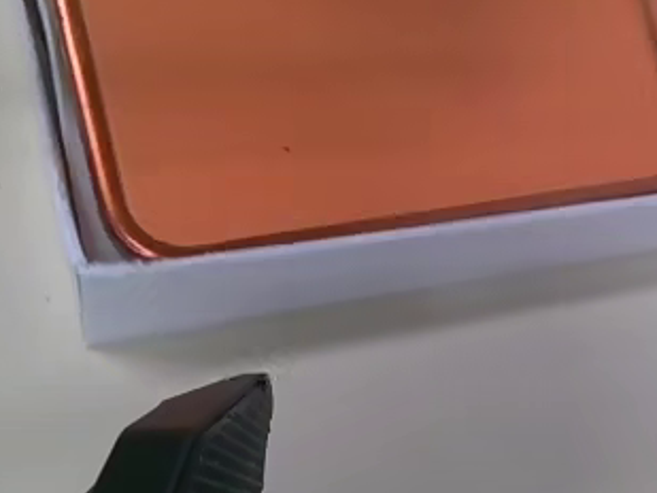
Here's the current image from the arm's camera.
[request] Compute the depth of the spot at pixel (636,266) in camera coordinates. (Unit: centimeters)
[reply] It's roughly 20.3 cm from the lens.
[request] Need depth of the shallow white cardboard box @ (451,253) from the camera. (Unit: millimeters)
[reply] I'd say 170 mm.
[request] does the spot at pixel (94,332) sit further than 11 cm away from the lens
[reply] yes
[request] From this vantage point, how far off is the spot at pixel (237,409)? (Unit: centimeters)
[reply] About 8.7 cm from the camera.
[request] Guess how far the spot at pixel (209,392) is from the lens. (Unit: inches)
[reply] It's about 3.7 in away.
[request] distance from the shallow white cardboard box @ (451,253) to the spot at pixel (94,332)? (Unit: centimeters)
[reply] Roughly 7.0 cm in a straight line.
